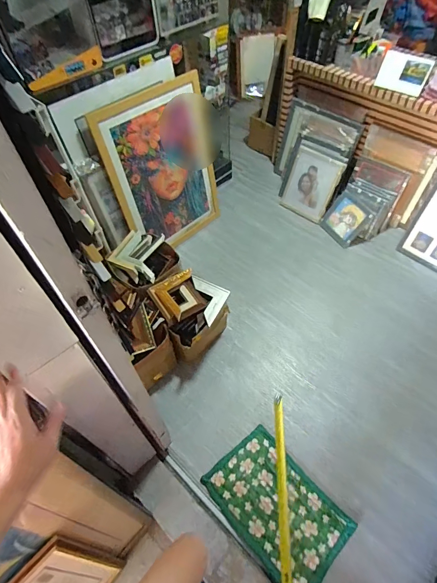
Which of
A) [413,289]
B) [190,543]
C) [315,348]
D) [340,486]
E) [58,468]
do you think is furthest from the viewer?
[413,289]

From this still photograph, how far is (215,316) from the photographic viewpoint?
145.7 centimetres

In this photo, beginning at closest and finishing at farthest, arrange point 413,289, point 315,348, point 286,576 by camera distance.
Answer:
point 286,576
point 315,348
point 413,289

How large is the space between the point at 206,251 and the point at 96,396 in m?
1.36

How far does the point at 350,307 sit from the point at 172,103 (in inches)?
55.58

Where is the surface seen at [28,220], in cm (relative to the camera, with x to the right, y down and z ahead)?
(-23.7, -8.8, 42.7)

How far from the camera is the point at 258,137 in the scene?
2.58m

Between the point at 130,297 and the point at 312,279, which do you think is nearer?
the point at 130,297

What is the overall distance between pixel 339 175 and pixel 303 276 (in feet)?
2.07

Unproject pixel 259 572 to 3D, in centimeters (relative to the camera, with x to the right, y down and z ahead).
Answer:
(13.5, 92.5, 112.5)

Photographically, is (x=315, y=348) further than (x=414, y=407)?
Yes

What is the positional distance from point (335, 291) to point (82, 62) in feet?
5.47

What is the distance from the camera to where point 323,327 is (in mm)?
1764

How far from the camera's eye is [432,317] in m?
2.01

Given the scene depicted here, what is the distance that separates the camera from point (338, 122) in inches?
81.72

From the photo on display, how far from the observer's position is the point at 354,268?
2038 millimetres

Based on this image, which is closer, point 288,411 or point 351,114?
point 288,411

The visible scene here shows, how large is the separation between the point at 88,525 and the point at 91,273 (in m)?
0.99

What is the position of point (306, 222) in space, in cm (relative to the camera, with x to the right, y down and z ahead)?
(56.5, -44.6, 219.7)

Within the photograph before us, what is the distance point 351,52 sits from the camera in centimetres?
188.4

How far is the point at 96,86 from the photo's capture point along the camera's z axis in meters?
1.51

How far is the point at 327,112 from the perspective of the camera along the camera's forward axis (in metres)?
2.08

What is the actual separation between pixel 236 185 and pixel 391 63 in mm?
1131
